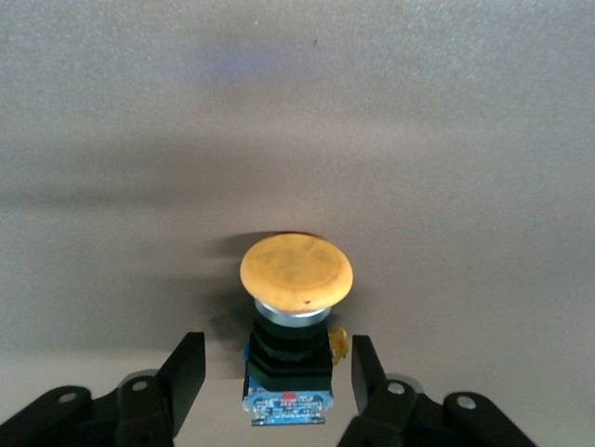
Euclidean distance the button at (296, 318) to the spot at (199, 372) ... 6.1cm
